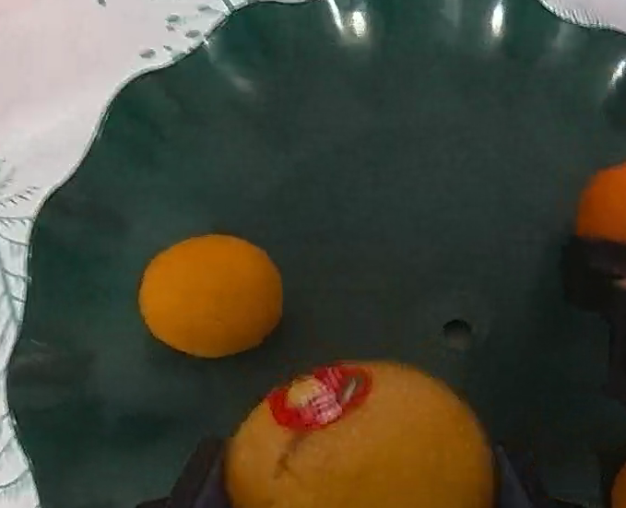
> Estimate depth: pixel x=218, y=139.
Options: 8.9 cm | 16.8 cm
16.8 cm
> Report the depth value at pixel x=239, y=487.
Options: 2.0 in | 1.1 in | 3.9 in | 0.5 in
3.9 in
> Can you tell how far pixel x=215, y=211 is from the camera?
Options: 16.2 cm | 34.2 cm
16.2 cm
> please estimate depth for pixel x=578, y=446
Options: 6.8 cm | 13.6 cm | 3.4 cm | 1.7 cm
13.6 cm
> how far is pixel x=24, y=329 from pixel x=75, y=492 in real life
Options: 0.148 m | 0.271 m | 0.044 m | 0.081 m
0.044 m
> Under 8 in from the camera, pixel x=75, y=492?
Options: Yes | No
Yes
